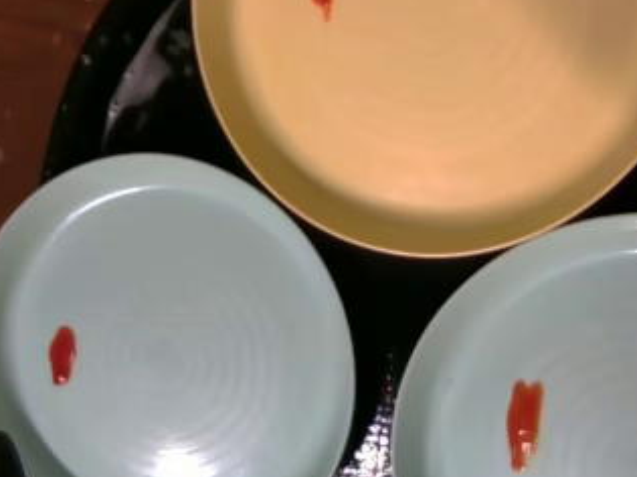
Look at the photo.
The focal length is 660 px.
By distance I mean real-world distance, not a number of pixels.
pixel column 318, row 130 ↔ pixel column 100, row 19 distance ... 11.3 cm.
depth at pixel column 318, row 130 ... 27.2 cm.
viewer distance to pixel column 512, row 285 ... 23.8 cm.
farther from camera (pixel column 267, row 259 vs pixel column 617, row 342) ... Pixel column 267, row 259.
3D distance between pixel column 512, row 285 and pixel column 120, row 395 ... 18.8 cm.
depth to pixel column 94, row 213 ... 30.3 cm.
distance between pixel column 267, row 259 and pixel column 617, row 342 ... 14.1 cm.
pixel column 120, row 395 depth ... 31.0 cm.
